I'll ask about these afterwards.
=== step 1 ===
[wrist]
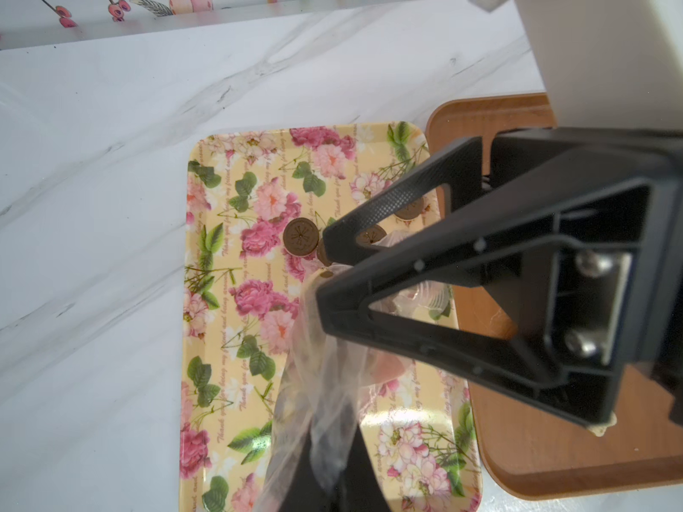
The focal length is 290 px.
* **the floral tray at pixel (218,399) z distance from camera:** 22.4 cm
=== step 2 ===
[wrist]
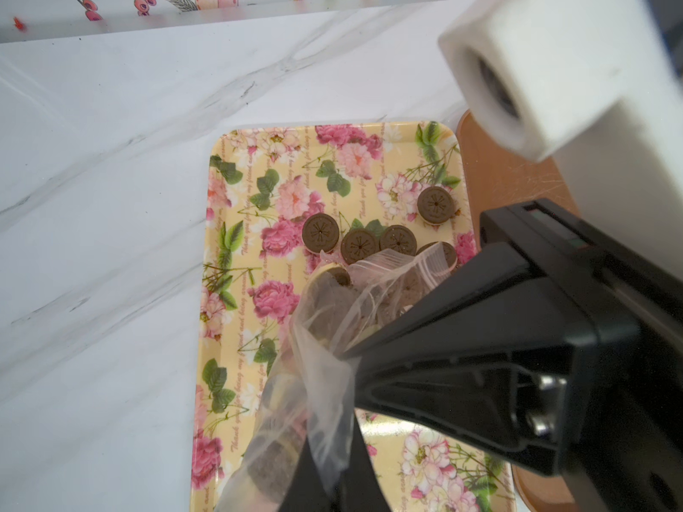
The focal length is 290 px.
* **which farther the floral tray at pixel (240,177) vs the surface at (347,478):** the floral tray at pixel (240,177)
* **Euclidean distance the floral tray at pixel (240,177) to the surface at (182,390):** 16.6 cm
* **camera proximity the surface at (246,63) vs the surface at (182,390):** the surface at (182,390)
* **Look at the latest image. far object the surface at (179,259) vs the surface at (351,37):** the surface at (351,37)
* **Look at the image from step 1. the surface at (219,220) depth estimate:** 25.1 cm
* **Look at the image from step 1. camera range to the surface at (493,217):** 6.6 cm
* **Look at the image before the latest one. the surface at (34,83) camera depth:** 27.5 cm
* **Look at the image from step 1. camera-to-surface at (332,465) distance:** 6.7 cm
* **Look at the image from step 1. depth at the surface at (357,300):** 8.4 cm
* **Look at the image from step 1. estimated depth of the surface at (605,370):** 7.0 cm
